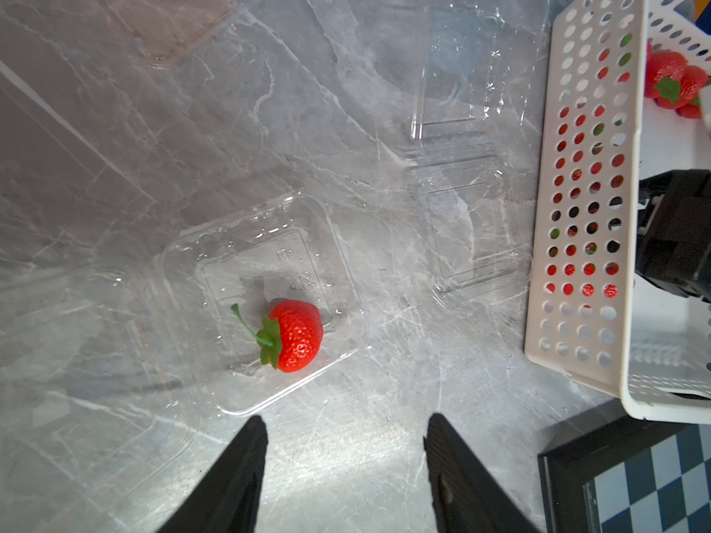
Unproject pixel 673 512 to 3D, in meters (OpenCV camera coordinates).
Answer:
(0.283, 0.205, 0.273)

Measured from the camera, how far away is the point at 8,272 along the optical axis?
0.525ft

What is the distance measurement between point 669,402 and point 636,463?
85mm

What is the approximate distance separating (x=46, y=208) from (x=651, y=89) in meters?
0.516

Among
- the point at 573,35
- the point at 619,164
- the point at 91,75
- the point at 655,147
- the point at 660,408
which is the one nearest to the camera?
the point at 91,75

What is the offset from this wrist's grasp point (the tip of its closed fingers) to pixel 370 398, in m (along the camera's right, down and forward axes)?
(0.012, 0.044, 0.130)

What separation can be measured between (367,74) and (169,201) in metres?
0.169

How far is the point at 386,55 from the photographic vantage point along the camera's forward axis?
238 mm

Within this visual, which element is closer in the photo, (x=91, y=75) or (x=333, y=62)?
(x=91, y=75)

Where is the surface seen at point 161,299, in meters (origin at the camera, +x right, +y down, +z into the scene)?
(-0.121, 0.019, 0.183)

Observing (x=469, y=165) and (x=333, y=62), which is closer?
(x=333, y=62)

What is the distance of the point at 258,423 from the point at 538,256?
0.887ft

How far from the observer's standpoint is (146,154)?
0.183 m

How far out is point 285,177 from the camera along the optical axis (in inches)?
8.25

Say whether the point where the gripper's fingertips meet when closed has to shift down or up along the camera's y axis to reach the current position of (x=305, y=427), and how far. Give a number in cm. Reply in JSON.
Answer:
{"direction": "down", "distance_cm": 5.6}

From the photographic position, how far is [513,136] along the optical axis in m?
0.277

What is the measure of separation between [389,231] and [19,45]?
0.246m

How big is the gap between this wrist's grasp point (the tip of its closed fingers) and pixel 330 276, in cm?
13.1

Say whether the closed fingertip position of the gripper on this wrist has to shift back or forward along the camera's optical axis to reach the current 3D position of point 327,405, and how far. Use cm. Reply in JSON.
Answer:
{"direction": "forward", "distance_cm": 11.9}

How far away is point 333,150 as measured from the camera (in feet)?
0.727

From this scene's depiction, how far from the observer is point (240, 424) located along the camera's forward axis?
196mm

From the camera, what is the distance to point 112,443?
0.570ft

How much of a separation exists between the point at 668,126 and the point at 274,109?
17.34 inches

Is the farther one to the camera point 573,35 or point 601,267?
point 573,35

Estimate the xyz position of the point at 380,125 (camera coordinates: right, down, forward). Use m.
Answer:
(0.019, -0.105, 0.234)

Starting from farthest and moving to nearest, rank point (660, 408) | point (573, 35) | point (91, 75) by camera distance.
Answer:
point (573, 35)
point (660, 408)
point (91, 75)

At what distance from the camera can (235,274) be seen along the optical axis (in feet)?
0.648
